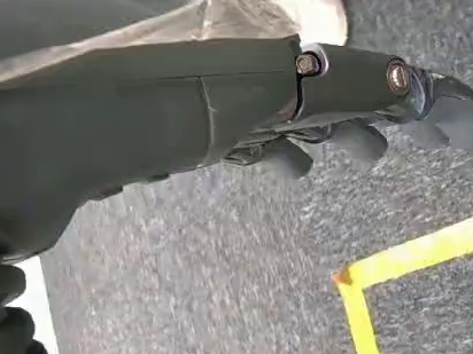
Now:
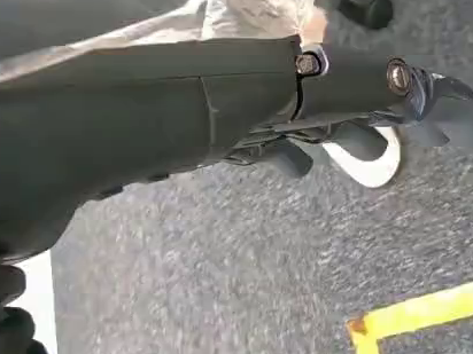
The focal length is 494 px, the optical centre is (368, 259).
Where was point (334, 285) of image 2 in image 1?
[318, 239]
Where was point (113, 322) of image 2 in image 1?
[105, 294]
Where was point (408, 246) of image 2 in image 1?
[386, 195]
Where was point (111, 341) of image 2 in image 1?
[106, 313]
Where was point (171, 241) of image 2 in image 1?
[154, 207]
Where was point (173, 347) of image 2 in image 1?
[167, 313]
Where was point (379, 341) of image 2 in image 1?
[365, 290]
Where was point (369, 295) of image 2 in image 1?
[352, 246]
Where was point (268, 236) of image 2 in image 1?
[249, 195]
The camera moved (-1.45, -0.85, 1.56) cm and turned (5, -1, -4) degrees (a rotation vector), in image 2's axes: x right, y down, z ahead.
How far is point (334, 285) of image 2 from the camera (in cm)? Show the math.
Same point in image 1: (318, 239)
Lens distortion: small
Corrected for the turn = (318, 239) rotated by (-5, 1, 4) degrees = (327, 279)
Shift in x = 327 − 334 = -7 px, too small to triangulate
Depth by eye ≈ 80.5 cm
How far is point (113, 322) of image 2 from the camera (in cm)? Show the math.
Same point in image 1: (105, 294)
Lens distortion: small
Corrected for the turn = (105, 294) rotated by (-5, 1, 4) degrees = (111, 319)
Shift in y = 319 − 322 = -3 px, too small to triangulate
Depth by eye ≈ 123.5 cm
